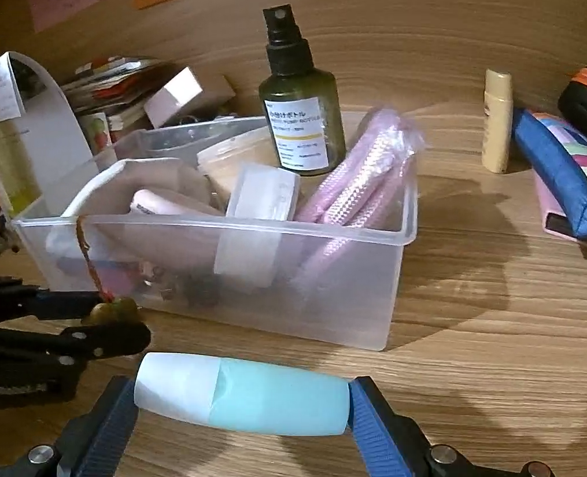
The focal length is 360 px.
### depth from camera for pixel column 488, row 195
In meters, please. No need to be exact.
0.29

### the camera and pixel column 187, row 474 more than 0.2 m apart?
no

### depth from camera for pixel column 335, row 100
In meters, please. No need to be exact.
0.18

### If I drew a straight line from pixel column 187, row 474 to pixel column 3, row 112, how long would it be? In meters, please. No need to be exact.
0.39

